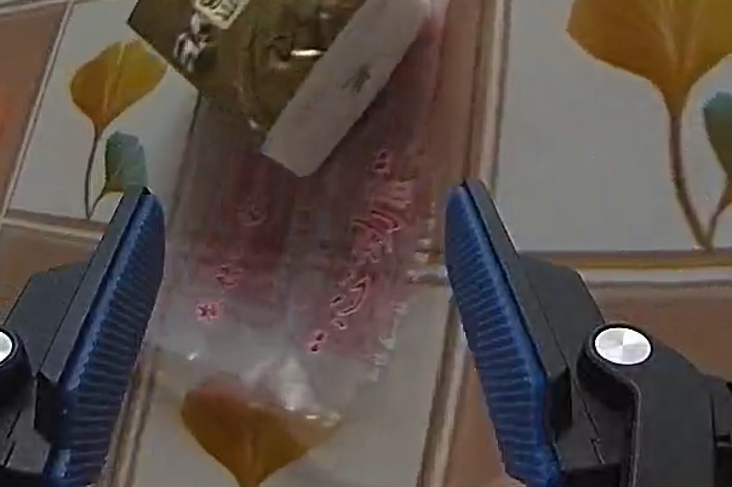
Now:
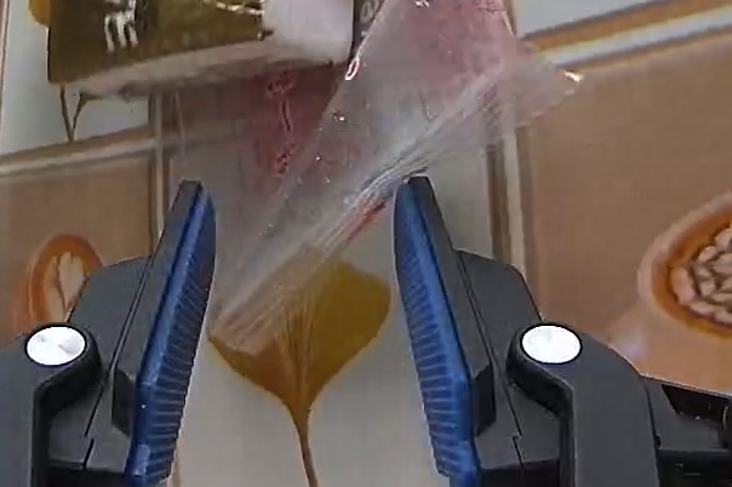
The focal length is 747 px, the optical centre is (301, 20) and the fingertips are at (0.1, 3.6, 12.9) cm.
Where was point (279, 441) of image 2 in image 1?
out of view
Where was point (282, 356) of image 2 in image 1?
[243, 440]
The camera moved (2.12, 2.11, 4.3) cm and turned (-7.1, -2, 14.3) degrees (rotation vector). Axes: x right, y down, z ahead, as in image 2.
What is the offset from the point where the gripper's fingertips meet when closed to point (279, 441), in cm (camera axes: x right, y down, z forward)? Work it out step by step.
Same point in image 1: out of view, so can't triangulate
Depth by eye ≈ 16.1 cm
Right of the camera ≈ -0.5 cm
Down from the camera ≈ 10.3 cm
From the fingertips = (right, down, depth) − fingertips = (-0.5, 10.3, 16.1) − (0.1, 3.6, 12.9) = (-0.6, 6.7, 3.2) cm
Would the fingertips close on that exact spot? no
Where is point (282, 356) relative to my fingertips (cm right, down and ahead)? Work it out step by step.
Same point in image 1: (243, 440)
Lens distortion: too large to triangulate
Depth by eye ≈ 16.6 cm
Right of the camera ≈ -0.4 cm
Down from the camera ≈ 8.1 cm
From the fingertips = (right, down, depth) − fingertips = (-0.4, 8.1, 16.6) − (0.1, 3.6, 12.9) = (-0.5, 4.5, 3.7) cm
Would the fingertips close on that exact spot? no
